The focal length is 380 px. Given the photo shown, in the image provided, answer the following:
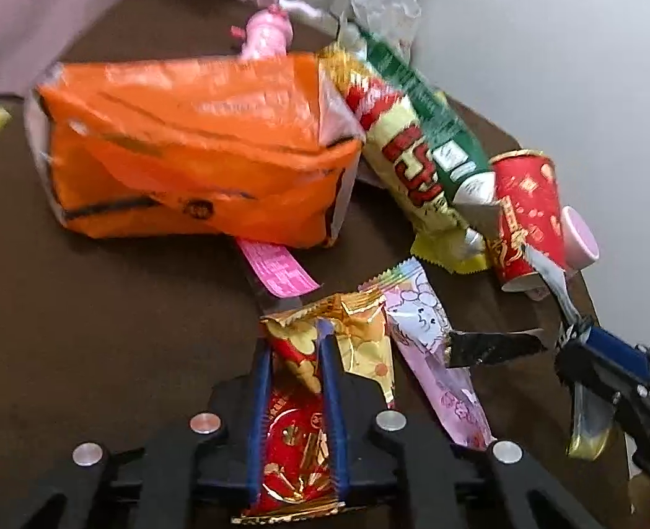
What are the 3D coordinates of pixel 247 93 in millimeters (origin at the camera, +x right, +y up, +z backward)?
(-37, 84, -172)

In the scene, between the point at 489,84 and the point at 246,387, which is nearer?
the point at 246,387

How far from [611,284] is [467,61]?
0.99m

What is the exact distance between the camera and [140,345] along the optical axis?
12.5cm

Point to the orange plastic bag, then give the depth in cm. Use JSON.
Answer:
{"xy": [197, 155], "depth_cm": 12.6}

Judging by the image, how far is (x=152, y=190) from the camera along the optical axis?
0.12 meters

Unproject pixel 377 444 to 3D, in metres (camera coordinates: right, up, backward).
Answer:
(0.012, -0.039, -0.075)

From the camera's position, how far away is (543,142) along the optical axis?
0.82 meters

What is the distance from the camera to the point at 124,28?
21.7 cm

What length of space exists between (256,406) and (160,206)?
0.09 meters

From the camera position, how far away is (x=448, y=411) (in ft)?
0.56

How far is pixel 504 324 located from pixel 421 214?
0.11 meters

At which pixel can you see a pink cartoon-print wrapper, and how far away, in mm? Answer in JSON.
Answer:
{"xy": [427, 354], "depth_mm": 174}

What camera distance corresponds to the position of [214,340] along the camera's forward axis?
14.1 centimetres

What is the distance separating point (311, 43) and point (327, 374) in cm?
33.3

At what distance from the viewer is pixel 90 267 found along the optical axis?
129 mm

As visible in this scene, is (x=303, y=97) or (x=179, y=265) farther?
(x=303, y=97)

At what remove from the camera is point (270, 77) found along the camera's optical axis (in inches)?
7.15

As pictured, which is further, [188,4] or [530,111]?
[530,111]
